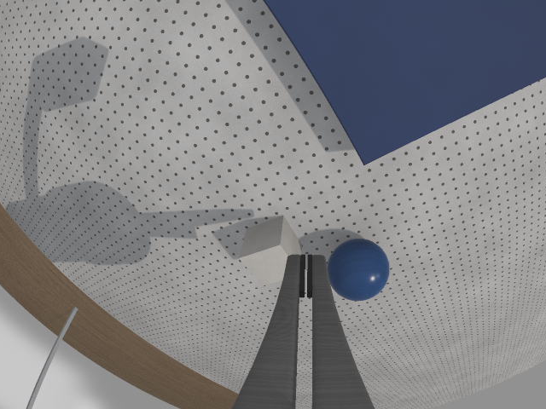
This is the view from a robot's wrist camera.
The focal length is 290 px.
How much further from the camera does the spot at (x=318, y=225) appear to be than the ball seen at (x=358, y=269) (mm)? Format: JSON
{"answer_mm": 29}
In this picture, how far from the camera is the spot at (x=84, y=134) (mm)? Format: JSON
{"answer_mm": 168}
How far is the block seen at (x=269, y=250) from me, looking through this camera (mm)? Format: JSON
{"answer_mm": 169}
